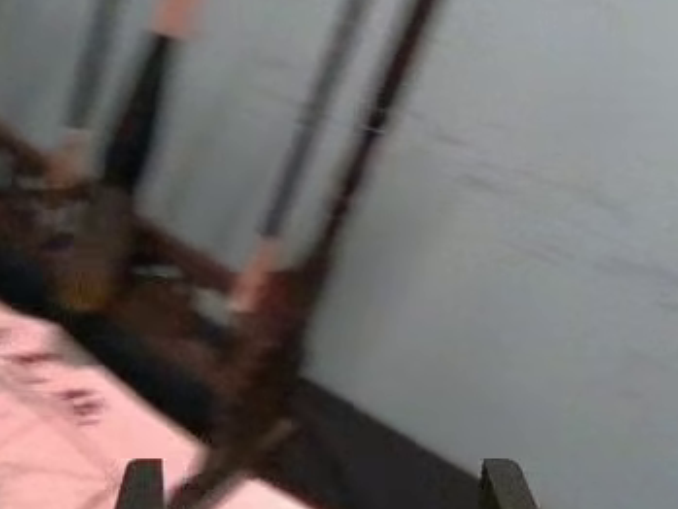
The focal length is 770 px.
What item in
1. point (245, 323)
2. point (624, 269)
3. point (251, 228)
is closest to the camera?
point (245, 323)

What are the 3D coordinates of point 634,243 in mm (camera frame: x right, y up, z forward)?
(152, 6, 406)

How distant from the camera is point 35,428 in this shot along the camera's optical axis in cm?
36.0

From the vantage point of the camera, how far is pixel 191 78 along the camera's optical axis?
48.8 centimetres

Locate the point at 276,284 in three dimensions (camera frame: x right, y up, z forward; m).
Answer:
(-0.028, -0.013, 0.339)

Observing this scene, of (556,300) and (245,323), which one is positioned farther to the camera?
(556,300)

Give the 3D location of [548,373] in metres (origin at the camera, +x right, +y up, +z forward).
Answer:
(0.116, -0.067, 0.436)

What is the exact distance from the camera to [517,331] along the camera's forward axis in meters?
0.437

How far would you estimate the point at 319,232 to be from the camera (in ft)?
1.065

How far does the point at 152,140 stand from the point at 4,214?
0.422ft

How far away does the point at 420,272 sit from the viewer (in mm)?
452

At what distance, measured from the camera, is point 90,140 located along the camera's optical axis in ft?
1.716

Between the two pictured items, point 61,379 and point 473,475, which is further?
point 473,475

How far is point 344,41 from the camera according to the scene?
1.002 feet

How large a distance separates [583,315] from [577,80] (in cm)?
12.5

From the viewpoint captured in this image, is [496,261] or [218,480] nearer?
[218,480]

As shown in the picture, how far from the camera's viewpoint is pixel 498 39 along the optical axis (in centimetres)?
40.8

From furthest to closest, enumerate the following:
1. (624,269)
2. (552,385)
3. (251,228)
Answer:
(251,228), (552,385), (624,269)

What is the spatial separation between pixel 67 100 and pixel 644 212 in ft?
1.259

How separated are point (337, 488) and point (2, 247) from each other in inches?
10.70

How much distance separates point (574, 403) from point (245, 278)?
0.682 ft

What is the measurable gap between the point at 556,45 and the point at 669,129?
0.069 metres

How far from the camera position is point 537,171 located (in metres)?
0.415
